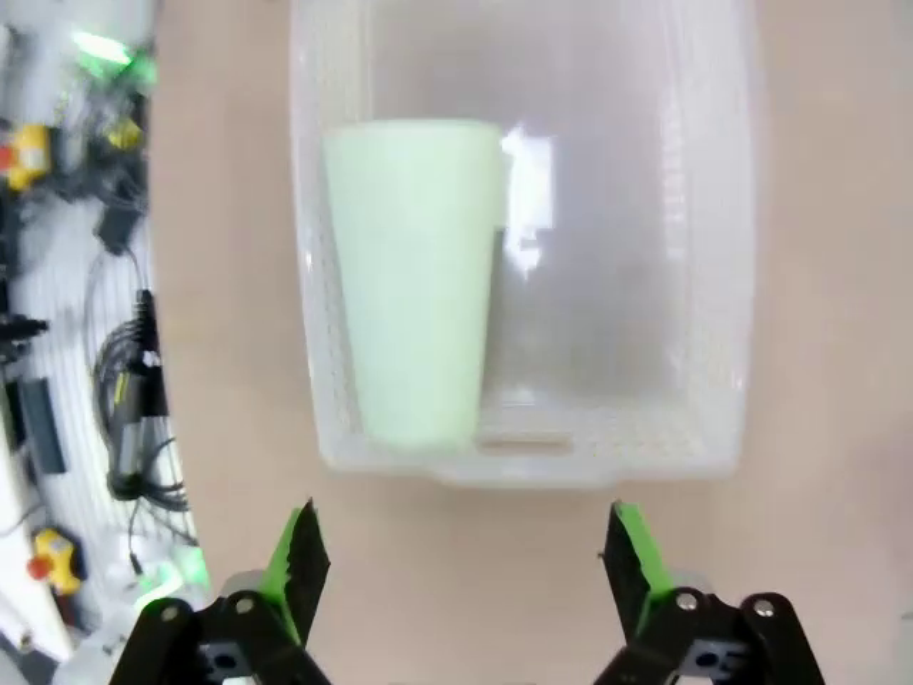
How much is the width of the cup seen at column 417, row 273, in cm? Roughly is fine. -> 7 cm
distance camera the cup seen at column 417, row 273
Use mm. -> 217 mm
